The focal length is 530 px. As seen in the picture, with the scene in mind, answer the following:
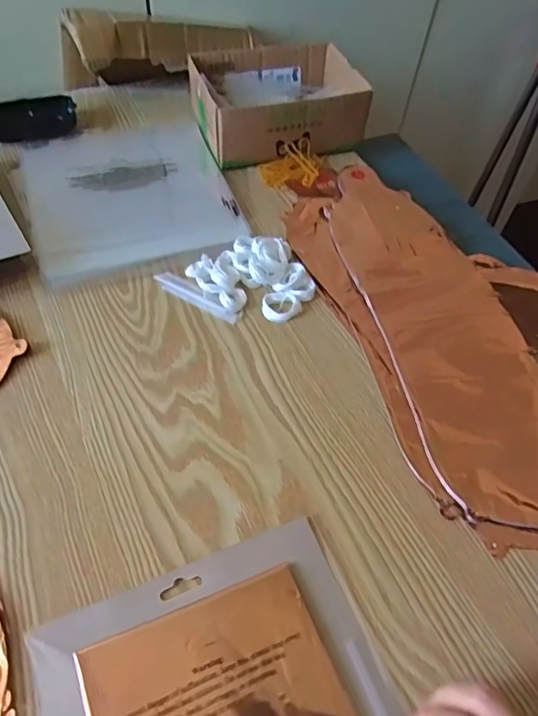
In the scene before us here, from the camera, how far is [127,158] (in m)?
0.613

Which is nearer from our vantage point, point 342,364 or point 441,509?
point 441,509

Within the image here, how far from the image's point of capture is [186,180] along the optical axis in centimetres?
59.3

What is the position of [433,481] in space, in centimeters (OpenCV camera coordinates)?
(12.5, 9.4, 40.0)

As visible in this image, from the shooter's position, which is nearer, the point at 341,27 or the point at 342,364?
the point at 342,364

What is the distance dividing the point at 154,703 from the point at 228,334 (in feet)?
0.929

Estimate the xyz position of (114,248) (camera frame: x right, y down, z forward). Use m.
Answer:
(-0.155, -0.110, 0.535)

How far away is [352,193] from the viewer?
0.577 meters

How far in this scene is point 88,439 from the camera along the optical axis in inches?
16.00

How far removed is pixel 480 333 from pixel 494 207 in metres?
0.822

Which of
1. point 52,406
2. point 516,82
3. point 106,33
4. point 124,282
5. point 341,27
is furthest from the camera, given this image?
point 516,82

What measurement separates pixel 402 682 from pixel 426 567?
75 millimetres

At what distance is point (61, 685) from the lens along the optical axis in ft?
1.005

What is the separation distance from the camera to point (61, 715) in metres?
0.299

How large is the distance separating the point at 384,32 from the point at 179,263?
0.628 m

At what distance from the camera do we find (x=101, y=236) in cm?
54.2

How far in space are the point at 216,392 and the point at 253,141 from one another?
317 mm

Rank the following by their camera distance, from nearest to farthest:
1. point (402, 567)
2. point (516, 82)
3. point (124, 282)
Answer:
point (402, 567) → point (124, 282) → point (516, 82)

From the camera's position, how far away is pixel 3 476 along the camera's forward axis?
0.387 m

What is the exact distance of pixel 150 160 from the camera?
2.008 ft

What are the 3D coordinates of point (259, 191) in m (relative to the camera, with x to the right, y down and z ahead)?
(-0.010, -0.184, 0.593)

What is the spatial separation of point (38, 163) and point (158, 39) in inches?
9.03

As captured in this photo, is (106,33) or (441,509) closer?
(441,509)
